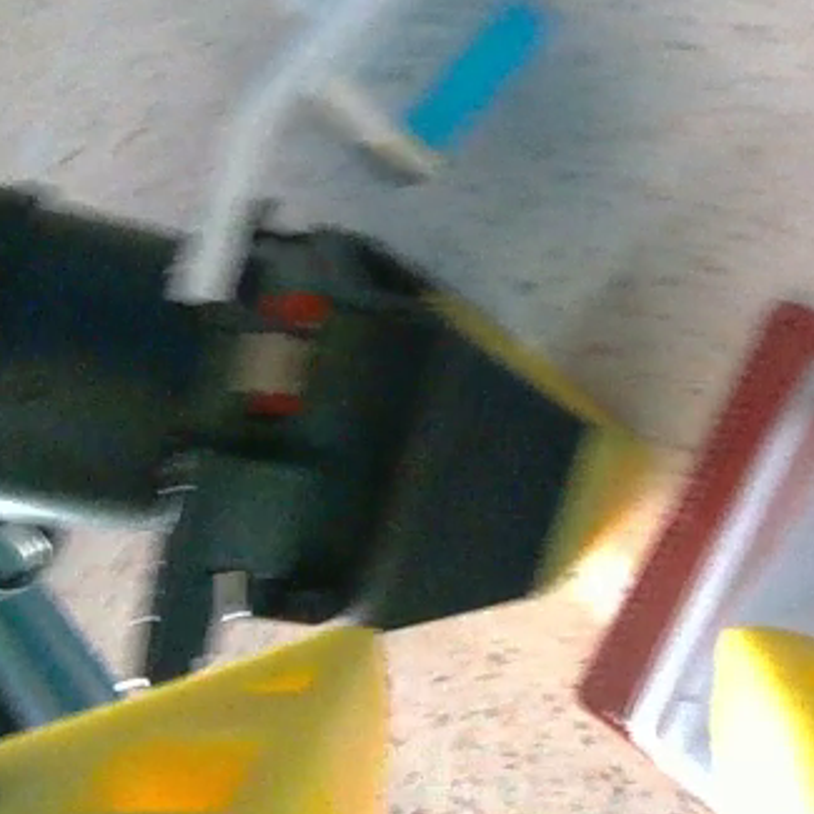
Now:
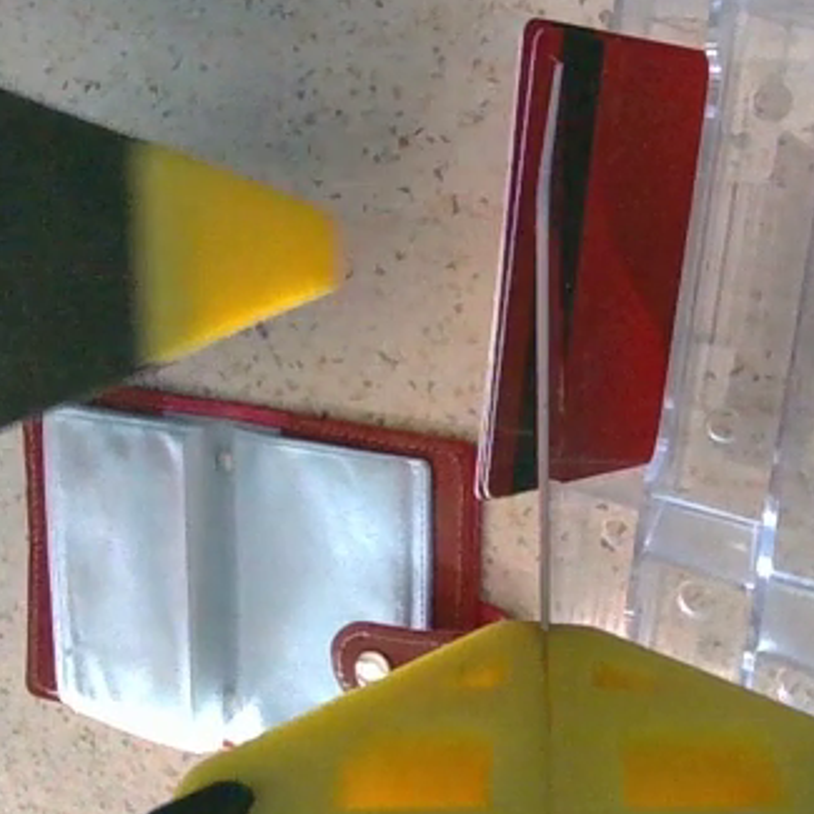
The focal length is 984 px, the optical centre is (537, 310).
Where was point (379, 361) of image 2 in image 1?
out of view
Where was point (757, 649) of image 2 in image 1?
out of view
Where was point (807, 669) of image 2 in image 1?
out of view
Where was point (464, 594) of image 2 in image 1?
out of view
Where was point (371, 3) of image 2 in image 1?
out of view
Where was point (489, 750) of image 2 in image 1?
on the gripper
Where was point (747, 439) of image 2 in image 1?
out of view
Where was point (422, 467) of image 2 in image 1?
out of view
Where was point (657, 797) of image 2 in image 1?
on the gripper
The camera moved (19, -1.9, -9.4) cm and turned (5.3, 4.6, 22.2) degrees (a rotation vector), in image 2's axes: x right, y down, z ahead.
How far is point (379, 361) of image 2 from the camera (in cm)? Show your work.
Match in image 1: out of view, so can't triangulate
Depth ~ 25.1 cm
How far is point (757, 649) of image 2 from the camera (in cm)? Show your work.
Match in image 1: out of view, so can't triangulate
Depth ~ 21.7 cm
